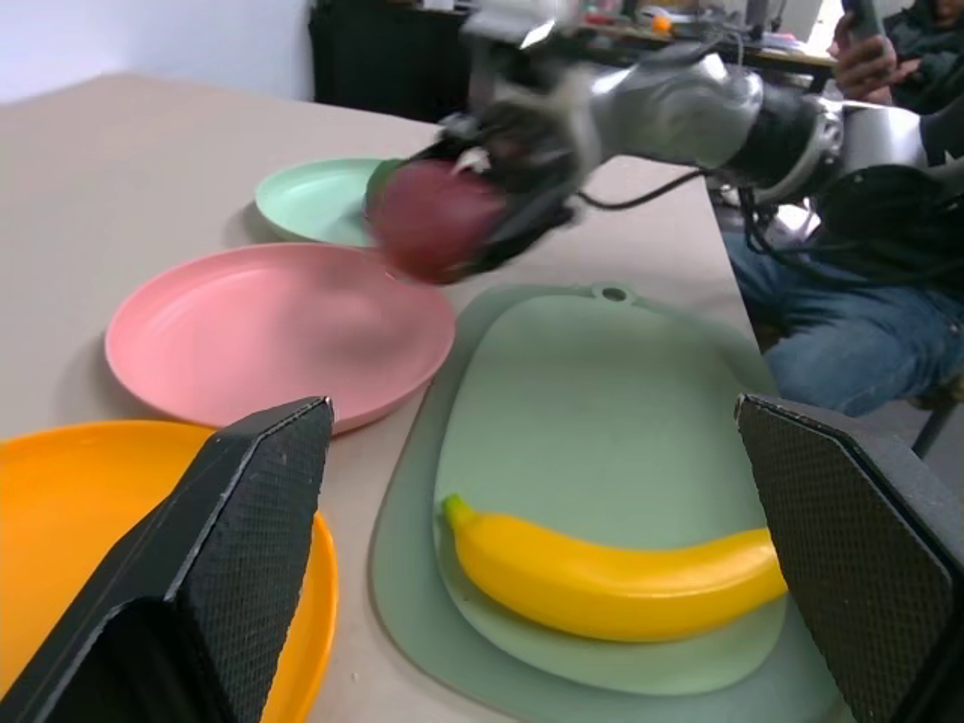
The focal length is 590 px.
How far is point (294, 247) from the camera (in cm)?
43.1
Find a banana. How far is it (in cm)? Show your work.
Position in the image: (580, 588)
Endpoints: (460, 560), (780, 595)
Size in pixels = √((780 - 460)² + (595 - 560)²) = 322 px
True size ≈ 13.3 cm
Distance from the camera = focal length × true size / size in pixels = 590 × 13.3 / 322 = 24.4 cm
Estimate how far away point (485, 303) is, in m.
0.43
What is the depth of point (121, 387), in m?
0.32
